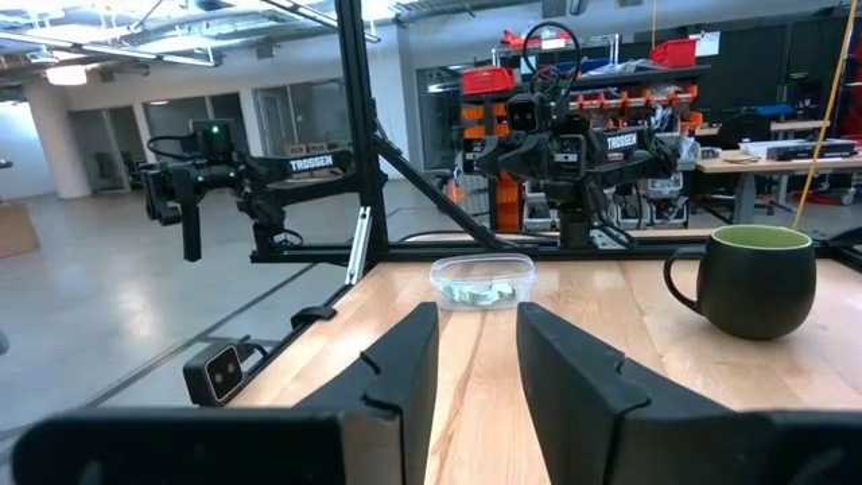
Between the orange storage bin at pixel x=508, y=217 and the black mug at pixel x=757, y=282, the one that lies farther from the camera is the orange storage bin.
